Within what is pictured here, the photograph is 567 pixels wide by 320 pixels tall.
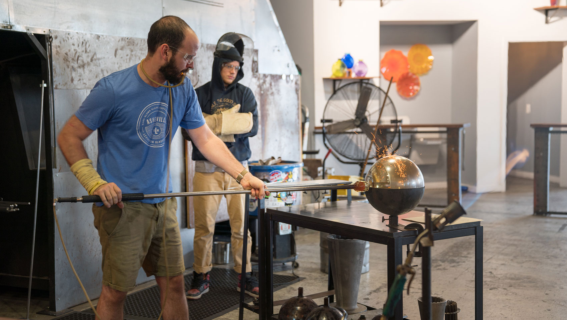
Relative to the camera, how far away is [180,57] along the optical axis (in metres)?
2.19

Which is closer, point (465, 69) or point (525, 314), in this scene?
point (525, 314)

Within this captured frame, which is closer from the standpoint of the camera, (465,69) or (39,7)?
(39,7)

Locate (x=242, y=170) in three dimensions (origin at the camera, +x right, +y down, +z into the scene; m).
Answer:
(-0.21, 0.05, 2.46)

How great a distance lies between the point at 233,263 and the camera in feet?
14.5

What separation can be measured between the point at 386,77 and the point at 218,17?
5.27 m

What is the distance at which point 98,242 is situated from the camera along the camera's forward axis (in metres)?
3.62

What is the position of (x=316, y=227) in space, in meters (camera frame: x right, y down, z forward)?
(0.17, 0.34, 2.46)

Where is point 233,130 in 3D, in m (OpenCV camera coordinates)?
(-0.38, -0.23, 3.71)

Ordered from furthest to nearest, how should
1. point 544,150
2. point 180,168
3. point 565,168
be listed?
point 565,168 → point 544,150 → point 180,168

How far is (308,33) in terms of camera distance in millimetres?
8039

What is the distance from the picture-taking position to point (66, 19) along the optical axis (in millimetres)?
3322

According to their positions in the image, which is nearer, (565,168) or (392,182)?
(392,182)

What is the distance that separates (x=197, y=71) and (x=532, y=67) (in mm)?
8349

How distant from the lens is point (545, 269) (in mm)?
4152

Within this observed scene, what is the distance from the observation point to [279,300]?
3148 mm

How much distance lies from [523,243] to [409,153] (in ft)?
11.7

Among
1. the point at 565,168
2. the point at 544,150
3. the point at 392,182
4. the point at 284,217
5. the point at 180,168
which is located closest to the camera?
the point at 392,182

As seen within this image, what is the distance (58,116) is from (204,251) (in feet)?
4.60

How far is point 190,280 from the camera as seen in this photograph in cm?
398

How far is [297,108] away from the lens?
5559mm

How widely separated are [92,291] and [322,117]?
486 cm

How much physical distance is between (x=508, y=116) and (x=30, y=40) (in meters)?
10.1
